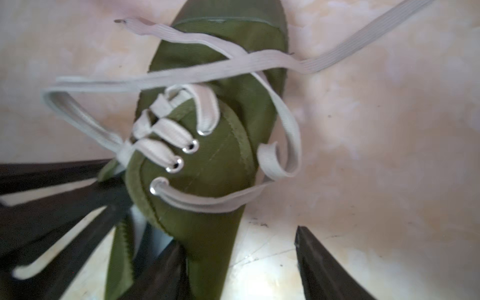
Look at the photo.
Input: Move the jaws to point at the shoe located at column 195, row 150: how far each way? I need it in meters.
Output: left: 0.025, then up: 0.046
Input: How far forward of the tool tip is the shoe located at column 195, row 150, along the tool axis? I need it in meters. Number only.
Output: 0.017
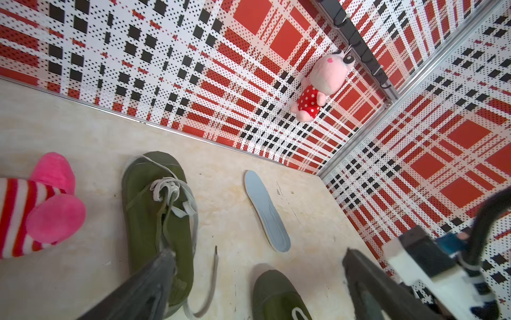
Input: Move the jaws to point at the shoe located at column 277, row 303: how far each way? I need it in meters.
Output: right: 0.031, then down: 0.232
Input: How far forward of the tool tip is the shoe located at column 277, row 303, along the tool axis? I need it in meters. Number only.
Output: 0.094
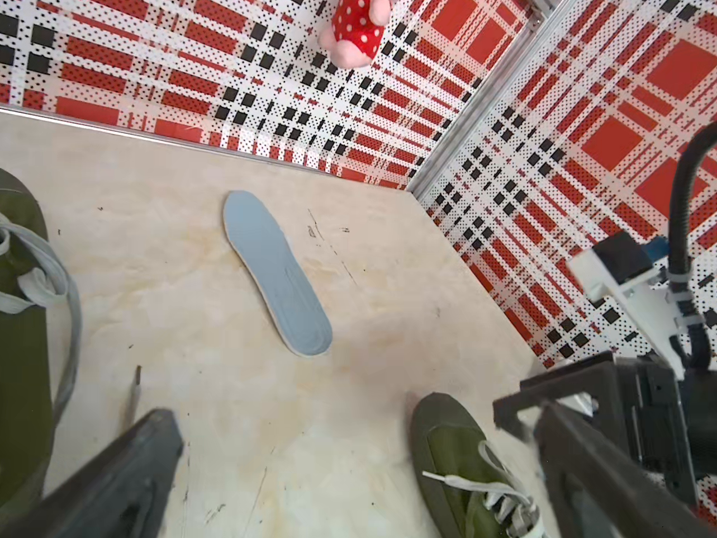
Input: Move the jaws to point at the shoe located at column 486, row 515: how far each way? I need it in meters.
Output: right: 0.108, then down: 0.262
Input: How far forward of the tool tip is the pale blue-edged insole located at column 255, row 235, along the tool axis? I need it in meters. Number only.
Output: 0.348
